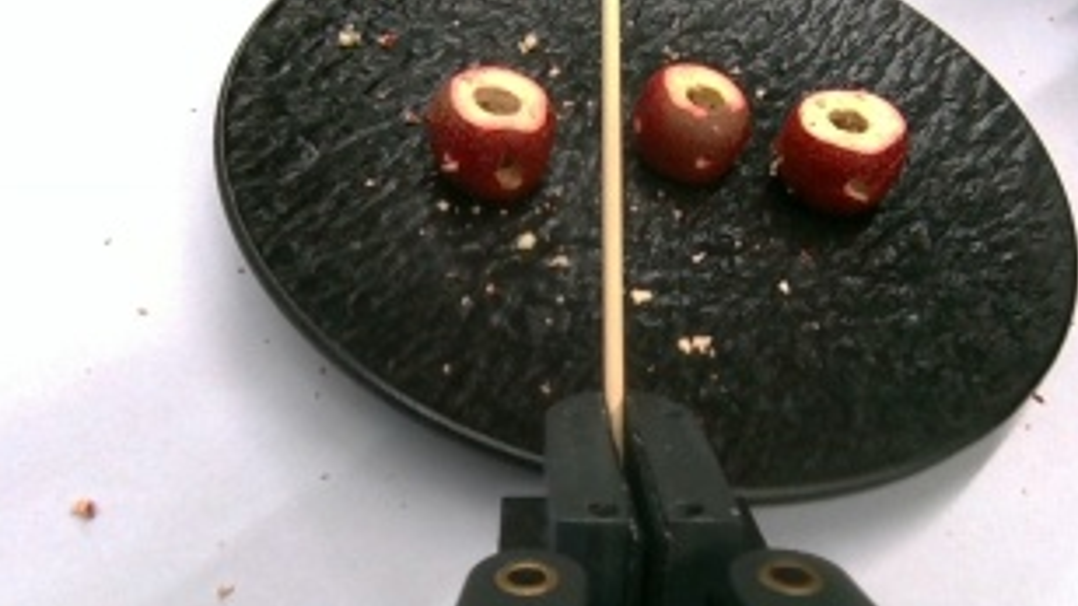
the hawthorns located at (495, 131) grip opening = 2.9 centimeters.
